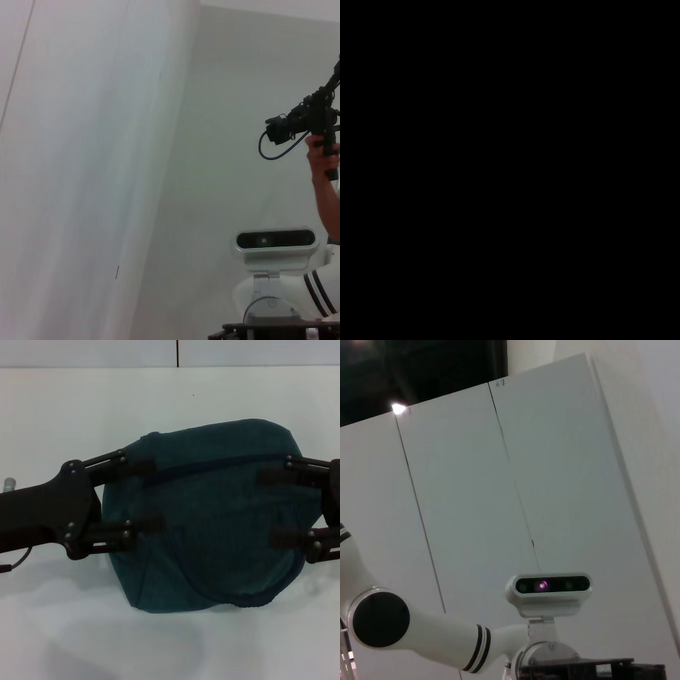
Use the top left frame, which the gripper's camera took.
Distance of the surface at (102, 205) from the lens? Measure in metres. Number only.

1.14

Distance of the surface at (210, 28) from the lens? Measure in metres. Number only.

1.89

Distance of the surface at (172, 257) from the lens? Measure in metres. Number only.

1.73

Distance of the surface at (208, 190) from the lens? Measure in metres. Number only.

1.76

